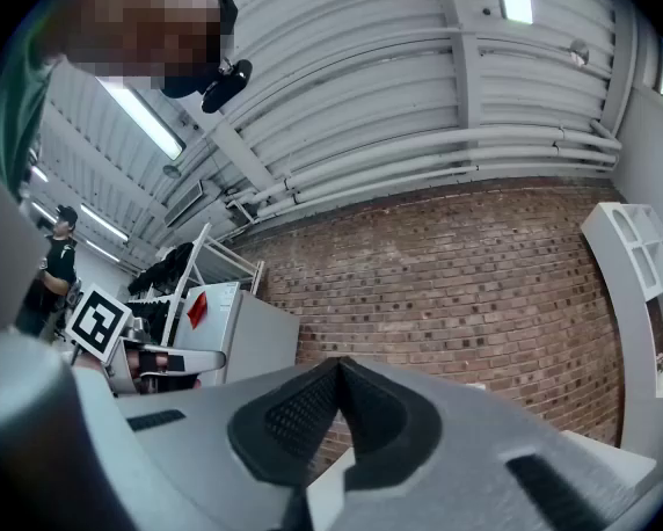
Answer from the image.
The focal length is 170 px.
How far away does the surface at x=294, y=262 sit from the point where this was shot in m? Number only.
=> 1.50
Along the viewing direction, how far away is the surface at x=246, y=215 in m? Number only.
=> 1.75
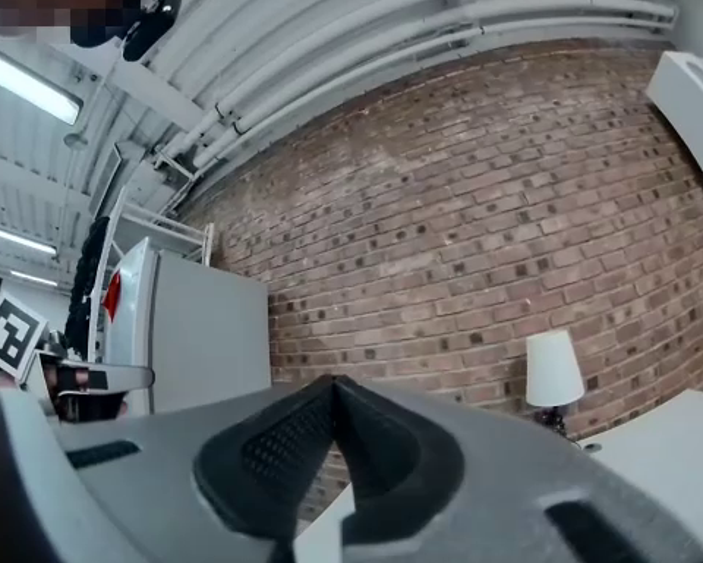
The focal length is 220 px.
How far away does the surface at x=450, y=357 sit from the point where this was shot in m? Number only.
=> 0.67
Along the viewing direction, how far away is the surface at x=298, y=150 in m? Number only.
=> 1.17
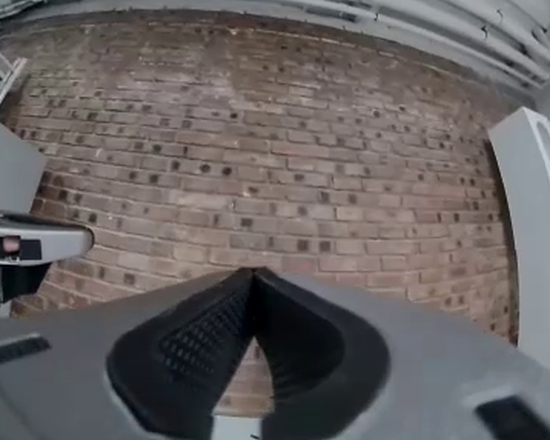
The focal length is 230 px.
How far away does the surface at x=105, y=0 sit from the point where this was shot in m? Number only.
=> 0.79
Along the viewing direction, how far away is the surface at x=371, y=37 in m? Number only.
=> 1.06
